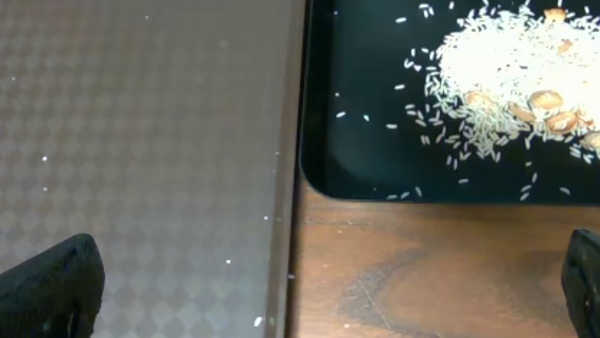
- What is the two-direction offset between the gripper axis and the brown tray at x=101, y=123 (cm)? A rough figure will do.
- 16 cm left and 8 cm down
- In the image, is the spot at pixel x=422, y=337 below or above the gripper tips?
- below
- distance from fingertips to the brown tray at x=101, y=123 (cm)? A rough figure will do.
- 29 cm
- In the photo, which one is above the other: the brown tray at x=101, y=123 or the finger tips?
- the brown tray at x=101, y=123
